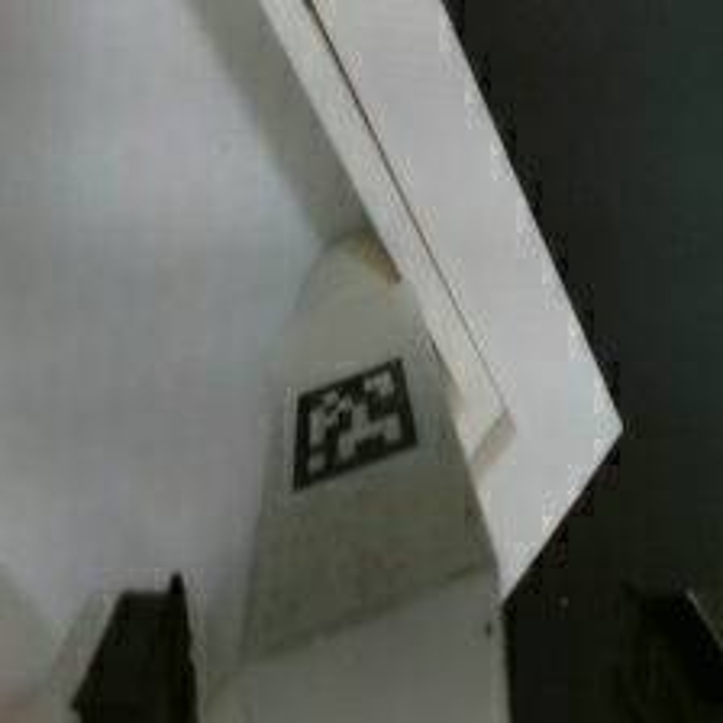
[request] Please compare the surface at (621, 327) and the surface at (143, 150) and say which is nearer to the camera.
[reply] The surface at (143, 150) is nearer.
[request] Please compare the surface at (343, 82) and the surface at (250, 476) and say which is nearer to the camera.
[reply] The surface at (343, 82) is nearer.
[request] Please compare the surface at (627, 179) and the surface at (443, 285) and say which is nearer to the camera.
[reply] The surface at (443, 285) is nearer.
